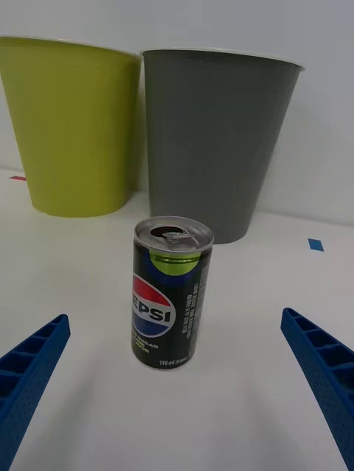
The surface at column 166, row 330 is 0.041 m above the work surface.
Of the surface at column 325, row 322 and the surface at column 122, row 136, the surface at column 122, row 136 is higher.
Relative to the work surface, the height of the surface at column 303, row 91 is 0.204 m.
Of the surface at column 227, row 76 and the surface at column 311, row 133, the surface at column 227, row 76 is higher.
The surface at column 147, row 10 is 0.296 m above the work surface.
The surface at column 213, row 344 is 0.000 m above the work surface.
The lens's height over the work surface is 0.185 m.
